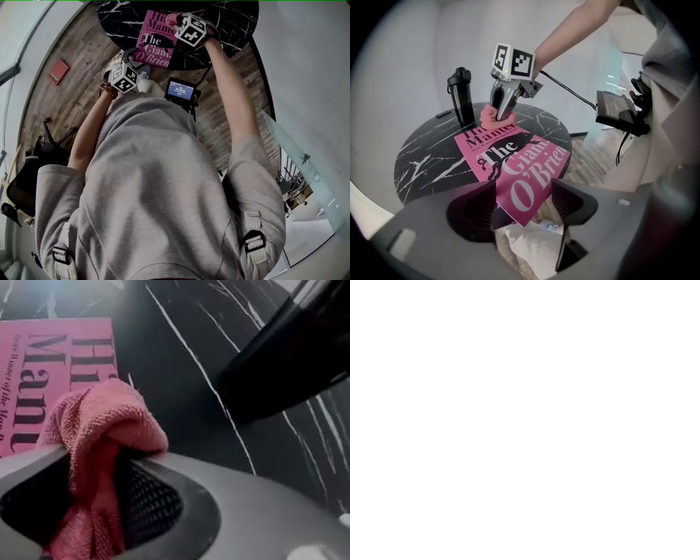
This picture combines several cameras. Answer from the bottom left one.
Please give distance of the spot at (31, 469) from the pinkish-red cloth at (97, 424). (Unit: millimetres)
around 37 millimetres
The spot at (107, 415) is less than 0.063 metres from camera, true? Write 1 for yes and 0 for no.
0
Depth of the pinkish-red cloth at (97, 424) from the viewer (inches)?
around 3.4 inches
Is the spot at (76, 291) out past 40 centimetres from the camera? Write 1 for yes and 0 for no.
0
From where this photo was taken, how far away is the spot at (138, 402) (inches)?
around 4.0 inches
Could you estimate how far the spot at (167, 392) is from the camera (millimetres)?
around 191 millimetres
